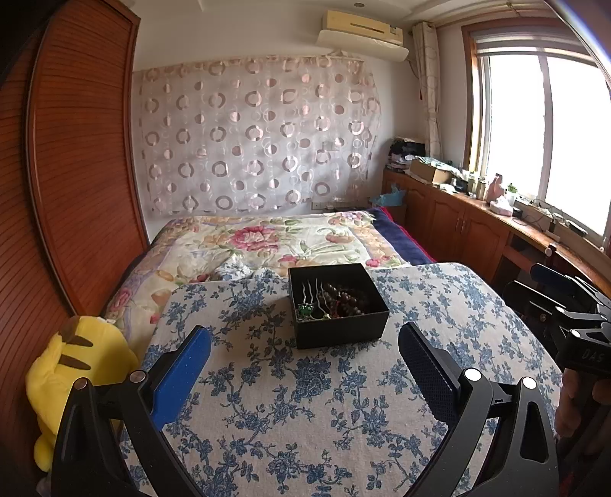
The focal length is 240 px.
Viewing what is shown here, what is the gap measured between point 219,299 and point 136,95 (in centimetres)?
230.7

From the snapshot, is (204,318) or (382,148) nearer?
(204,318)

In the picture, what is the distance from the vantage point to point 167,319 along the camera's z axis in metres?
0.346

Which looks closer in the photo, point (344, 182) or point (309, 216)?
point (309, 216)

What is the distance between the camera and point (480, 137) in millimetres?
1420

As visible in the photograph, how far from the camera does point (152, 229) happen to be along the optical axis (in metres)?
2.005

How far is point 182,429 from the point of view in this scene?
0.625 ft

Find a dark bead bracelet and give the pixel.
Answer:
(344, 300)

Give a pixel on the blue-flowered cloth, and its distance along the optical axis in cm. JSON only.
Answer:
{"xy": [290, 401], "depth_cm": 24.2}

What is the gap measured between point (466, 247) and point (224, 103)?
222.8cm

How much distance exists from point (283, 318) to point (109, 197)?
3.409ft

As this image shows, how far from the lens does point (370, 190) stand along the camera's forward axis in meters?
2.309

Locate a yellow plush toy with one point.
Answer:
(76, 375)

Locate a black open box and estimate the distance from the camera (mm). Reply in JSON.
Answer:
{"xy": [338, 327], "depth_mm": 296}

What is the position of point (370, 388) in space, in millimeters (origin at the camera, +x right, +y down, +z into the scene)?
(82, 160, 256)

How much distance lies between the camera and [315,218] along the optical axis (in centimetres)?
149.8

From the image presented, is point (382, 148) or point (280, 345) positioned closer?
point (280, 345)

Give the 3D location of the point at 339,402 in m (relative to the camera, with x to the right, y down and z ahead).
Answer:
(0.041, 0.169, 0.241)

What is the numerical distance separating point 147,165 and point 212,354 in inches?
86.43

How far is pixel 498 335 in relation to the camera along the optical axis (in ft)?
0.989

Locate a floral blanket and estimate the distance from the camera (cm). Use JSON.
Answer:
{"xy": [267, 241], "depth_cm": 122.8}

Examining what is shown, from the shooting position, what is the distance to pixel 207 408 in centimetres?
22.3

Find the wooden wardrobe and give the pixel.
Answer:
(76,172)
